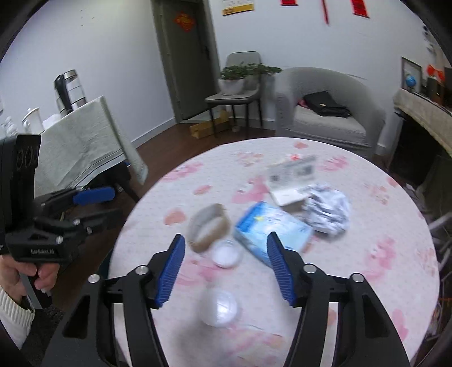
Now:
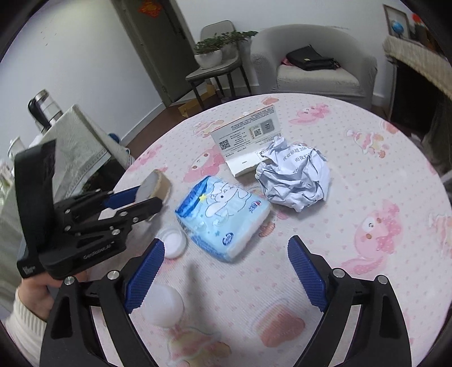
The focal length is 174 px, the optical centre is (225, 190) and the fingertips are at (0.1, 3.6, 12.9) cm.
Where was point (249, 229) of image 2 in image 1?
[300, 246]
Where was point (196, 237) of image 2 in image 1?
[258, 249]
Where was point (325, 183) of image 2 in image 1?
[349, 218]
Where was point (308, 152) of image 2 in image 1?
[341, 196]
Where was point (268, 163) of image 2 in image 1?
[315, 199]
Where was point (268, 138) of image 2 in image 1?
[305, 179]
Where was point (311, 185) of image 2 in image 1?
[342, 218]
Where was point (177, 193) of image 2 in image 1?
[229, 211]
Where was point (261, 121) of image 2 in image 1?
[304, 165]
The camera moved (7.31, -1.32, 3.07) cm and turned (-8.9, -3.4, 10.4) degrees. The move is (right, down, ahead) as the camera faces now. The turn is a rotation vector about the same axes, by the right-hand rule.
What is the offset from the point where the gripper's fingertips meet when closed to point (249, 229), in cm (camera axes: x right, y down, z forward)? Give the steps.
In image 1: (300, 246)
Lens distortion: too large to triangulate
Depth ≈ 12.4 cm
Right of the camera = (x - centre x) × depth / focal length = (249 - 225) × 12.4 / 174 = 1.7 cm
Down from the camera = (y - centre y) × depth / focal length = (229 - 190) × 12.4 / 174 = 2.8 cm
From the fingertips = (right, down, depth) - fingertips = (1.7, 2.8, 12.4) - (0.1, 3.6, 12.9) = (1.6, -0.8, -0.5) cm
Would the fingertips close on that exact spot? yes
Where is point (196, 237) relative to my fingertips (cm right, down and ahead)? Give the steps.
In image 1: (258, 249)
Lens distortion: small
Corrected for the turn = (258, 249) rotated by (8.9, 3.4, -10.4) degrees = (275, 213)
Parallax in x = 275 - 196 = 79 px
Pixels from centre = 275 - 225 = 50 px
Depth = (focal length × move right - pixels from centre × move ahead) / parallax = (174 × 7.31 - 50 × 3.07) / 79 = (1271.94 - 153.5) / 79 = 1118.44 / 79 = 14.2 cm
Right of the camera ≈ -2.4 cm
Down from the camera ≈ 4.0 cm
From the fingertips = (right, down, depth) - fingertips = (-2.4, 4.0, 14.2) - (0.1, 3.6, 12.9) = (-2.5, 0.4, 1.3) cm
Would the fingertips close on that exact spot? maybe
